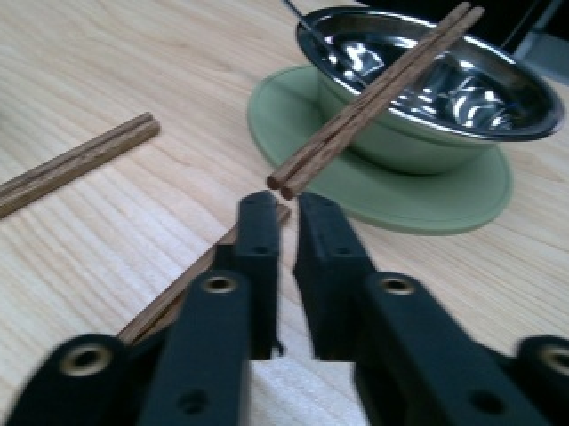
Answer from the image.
[request] What's the distance between the point at [63, 197] and the point at [70, 149]?
A) 0.8cm
B) 1.4cm
C) 2.6cm
D) 4.9cm
[reply] C) 2.6cm
[request] Tell me the distance between the point at [537, 279] and the green saucer at [411, 190].
A) 3.6cm
B) 6.8cm
C) 1.9cm
[reply] B) 6.8cm
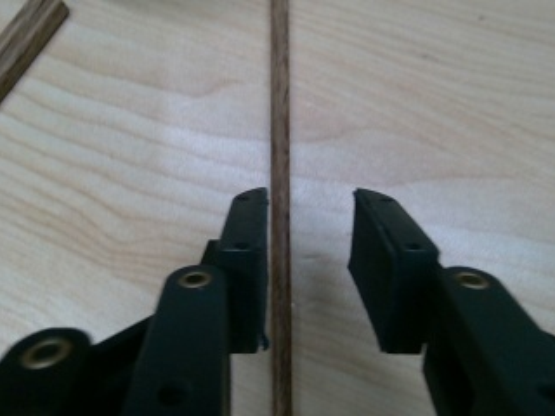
[request] What's the distance between the point at [136, 170] and the thin wooden stick at [280, 104]?
A) 5.9cm
B) 3.7cm
C) 9.3cm
D) 14.6cm
[reply] A) 5.9cm
[request] Tell me the distance between the point at [202, 234] and the point at [287, 212].
A) 1.7cm
B) 3.0cm
C) 5.3cm
[reply] B) 3.0cm
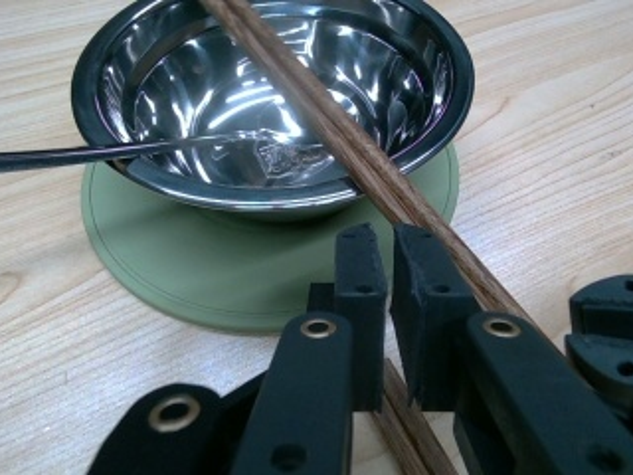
[request] What's the distance between the thin metal utensil at [68, 157] and the round green mat at [218, 278]?
A) 10.9cm
B) 6.4cm
[reply] B) 6.4cm
[request] Tell me the distance between the point at [515, 137] and the point at [295, 335].
A) 9.5cm
B) 17.9cm
[reply] B) 17.9cm
